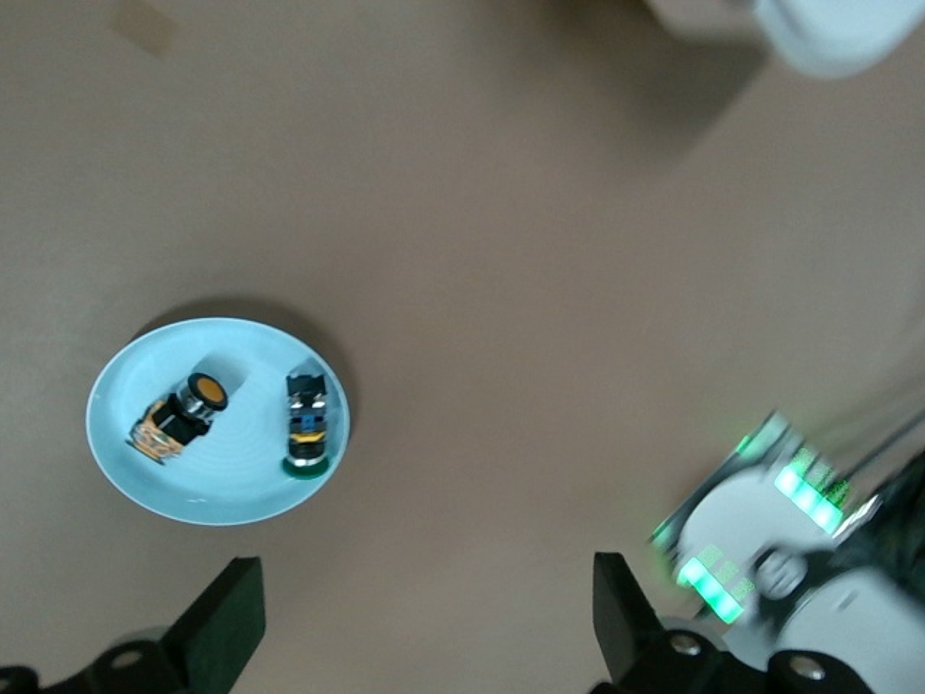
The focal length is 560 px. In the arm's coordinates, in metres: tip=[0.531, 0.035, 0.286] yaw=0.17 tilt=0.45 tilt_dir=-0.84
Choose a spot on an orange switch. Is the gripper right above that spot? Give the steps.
Orange switch: at (181, 414)
Spot straight below the gripper: (355, 268)
Gap right in the image: about -0.137 m
Gap up in the image: about -0.087 m
Image right, in the arm's axes = (cos(yaw), sin(yaw)) = (cos(0.17), sin(0.17)) = (0.986, 0.169)
Image up, in the arm's axes = (-sin(yaw), cos(yaw)) = (-0.169, 0.986)
Move = gap right * image right + gap up * image up = -0.137 * (0.986, 0.169) + (-0.087) * (-0.169, 0.986) = (-0.120, -0.109) m
Target = tip + move = (0.531, 0.035) + (-0.120, -0.109) = (0.411, -0.074) m
Distance to move = sqrt((-0.120)^2 + (-0.109)^2) = 0.162 m
Lined up (within 0.02 m)? 0.162 >= 0.02, so no
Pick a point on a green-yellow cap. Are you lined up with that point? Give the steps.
Green-yellow cap: at (307, 422)
Spot straight below the gripper: (355, 268)
Gap right in the image: about -0.050 m
Gap up in the image: about -0.104 m
Image right, in the arm's axes = (cos(yaw), sin(yaw)) = (cos(0.17), sin(0.17)) = (0.986, 0.169)
Image up, in the arm's axes = (-sin(yaw), cos(yaw)) = (-0.169, 0.986)
Move = gap right * image right + gap up * image up = -0.050 * (0.986, 0.169) + (-0.104) * (-0.169, 0.986) = (-0.032, -0.111) m
Target = tip + move = (0.531, 0.035) + (-0.032, -0.111) = (0.499, -0.076) m
Distance to move = sqrt((-0.032)^2 + (-0.111)^2) = 0.116 m
Lined up (within 0.02 m)? 0.116 >= 0.02, so no
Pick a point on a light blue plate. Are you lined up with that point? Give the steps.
Light blue plate: at (231, 492)
Spot straight below the gripper: (355, 268)
Gap right in the image: about -0.124 m
Gap up in the image: about -0.183 m
Image right, in the arm's axes = (cos(yaw), sin(yaw)) = (cos(0.17), sin(0.17)) = (0.986, 0.169)
Image up, in the arm's axes = (-sin(yaw), cos(yaw)) = (-0.169, 0.986)
Move = gap right * image right + gap up * image up = -0.124 * (0.986, 0.169) + (-0.183) * (-0.169, 0.986) = (-0.091, -0.201) m
Target = tip + move = (0.531, 0.035) + (-0.091, -0.201) = (0.440, -0.166) m
Distance to move = sqrt((-0.091)^2 + (-0.201)^2) = 0.221 m
Lined up (within 0.02 m)? 0.221 >= 0.02, so no
